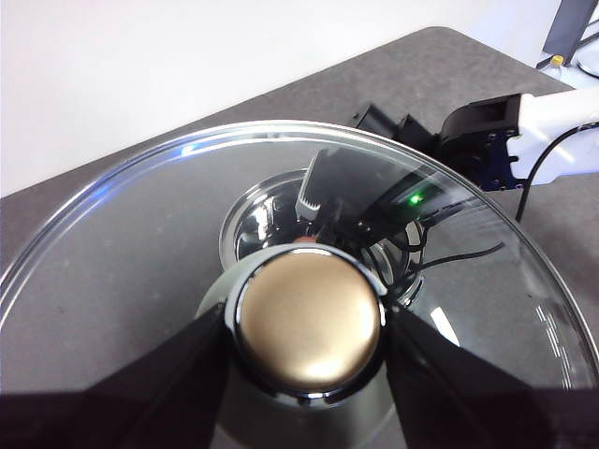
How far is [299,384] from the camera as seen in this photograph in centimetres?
9.8

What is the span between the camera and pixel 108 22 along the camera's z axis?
2.160 feet

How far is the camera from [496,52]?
1.031 m

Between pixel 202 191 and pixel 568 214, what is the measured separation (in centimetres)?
67.9

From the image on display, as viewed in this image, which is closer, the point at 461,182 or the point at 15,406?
the point at 15,406

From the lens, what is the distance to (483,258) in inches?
7.89

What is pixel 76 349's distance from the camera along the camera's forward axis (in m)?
0.179

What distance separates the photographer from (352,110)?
89.1cm

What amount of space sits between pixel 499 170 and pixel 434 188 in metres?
0.238

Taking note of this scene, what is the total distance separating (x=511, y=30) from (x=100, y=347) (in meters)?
1.519

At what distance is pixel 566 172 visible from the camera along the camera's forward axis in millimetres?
395

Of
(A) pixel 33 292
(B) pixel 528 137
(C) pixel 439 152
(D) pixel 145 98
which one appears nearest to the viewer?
(A) pixel 33 292

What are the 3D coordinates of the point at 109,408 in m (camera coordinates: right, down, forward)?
(-0.029, 0.027, 0.064)

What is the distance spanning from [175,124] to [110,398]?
0.839 metres

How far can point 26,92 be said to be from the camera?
65.3cm

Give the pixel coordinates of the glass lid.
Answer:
(141, 243)

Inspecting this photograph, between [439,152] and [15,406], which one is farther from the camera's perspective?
[439,152]

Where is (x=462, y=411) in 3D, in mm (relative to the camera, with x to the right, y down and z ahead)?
(28, 33, 76)
